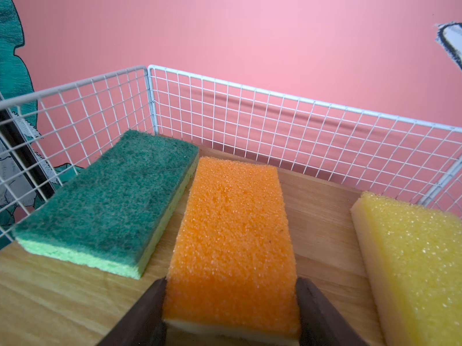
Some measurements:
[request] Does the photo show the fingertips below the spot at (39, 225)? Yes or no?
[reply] Yes
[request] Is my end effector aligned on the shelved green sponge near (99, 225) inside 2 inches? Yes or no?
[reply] No
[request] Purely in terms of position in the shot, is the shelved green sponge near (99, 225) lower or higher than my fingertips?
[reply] Higher
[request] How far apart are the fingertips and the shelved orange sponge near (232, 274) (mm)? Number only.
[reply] 8
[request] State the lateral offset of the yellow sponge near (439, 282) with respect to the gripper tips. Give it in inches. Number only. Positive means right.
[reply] +4.4
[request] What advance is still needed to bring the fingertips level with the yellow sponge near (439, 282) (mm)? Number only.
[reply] 6
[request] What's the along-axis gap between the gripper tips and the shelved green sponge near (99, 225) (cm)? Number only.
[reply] 2.6
